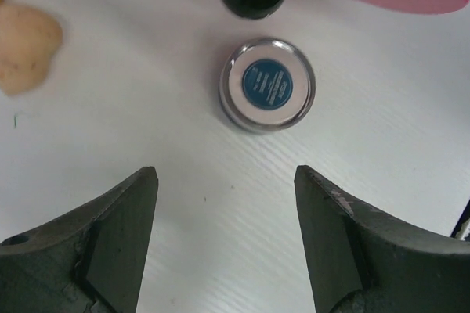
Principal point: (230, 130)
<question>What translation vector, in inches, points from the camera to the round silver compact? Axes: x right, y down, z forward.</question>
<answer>1.0, -1.4, 8.9</answer>
